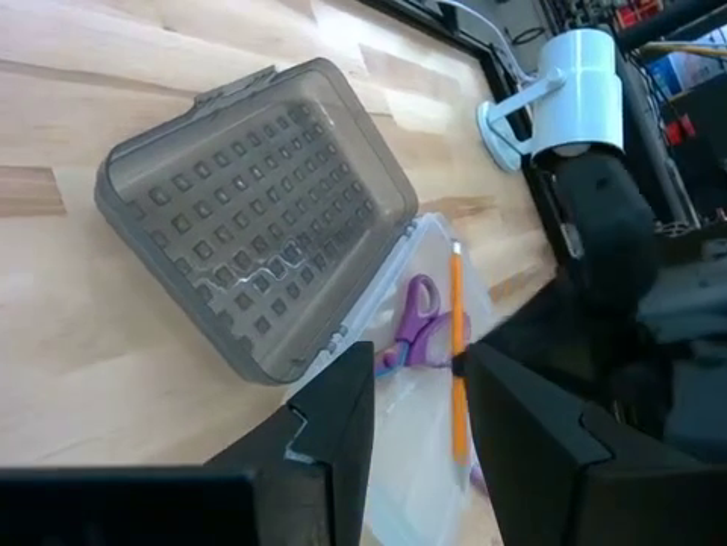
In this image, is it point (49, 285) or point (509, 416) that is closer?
point (509, 416)

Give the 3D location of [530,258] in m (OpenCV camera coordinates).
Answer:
(0.212, -0.018, 0.615)

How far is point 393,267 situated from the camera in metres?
0.334

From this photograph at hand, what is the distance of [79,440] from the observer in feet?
0.632

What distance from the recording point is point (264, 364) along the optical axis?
10.16 inches

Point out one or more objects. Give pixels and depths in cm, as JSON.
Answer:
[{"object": "scissors", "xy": [415, 316], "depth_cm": 35.8}]

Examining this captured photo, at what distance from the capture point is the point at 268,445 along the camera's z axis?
0.062m

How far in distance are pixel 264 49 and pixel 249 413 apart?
24.6 cm

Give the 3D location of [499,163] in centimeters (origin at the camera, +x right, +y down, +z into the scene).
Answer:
(17.6, -14.2, 63.4)

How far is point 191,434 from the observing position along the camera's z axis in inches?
8.83

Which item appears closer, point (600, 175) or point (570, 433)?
point (570, 433)

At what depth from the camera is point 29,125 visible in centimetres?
21.6

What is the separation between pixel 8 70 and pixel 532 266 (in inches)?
21.44

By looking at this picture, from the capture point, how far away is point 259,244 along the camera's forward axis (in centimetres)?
28.0

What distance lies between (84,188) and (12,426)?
0.104 meters

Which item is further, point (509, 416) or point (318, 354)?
point (318, 354)

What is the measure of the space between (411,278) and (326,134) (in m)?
0.123

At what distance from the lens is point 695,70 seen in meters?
1.381
